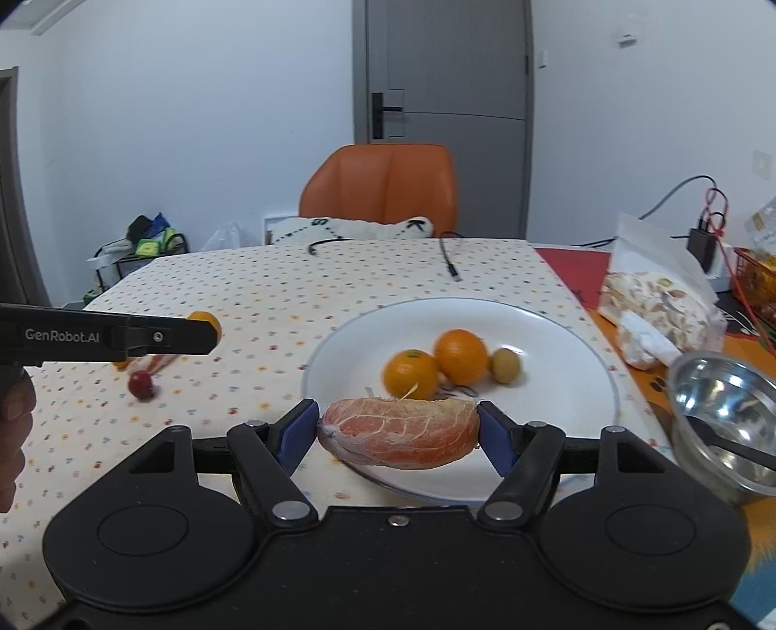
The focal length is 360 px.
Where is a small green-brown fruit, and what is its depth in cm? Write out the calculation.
Pixel: (506, 365)
Edge pixels: (505, 384), (507, 348)
Span in the image = √((507 - 505)² + (384 - 348)²) = 36 px
Real span ≈ 2.7 cm
Distance = focal length · real span / span in the image = 360 · 2.7 / 36 = 27.0 cm
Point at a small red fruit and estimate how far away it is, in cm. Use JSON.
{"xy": [141, 384], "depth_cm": 25.0}
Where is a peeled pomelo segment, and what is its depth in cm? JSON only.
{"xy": [399, 433], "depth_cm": 11.7}
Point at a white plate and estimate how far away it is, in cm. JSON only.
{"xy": [573, 339], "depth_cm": 26.0}
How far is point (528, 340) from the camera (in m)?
0.286
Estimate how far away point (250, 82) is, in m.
1.427
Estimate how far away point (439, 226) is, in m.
0.882
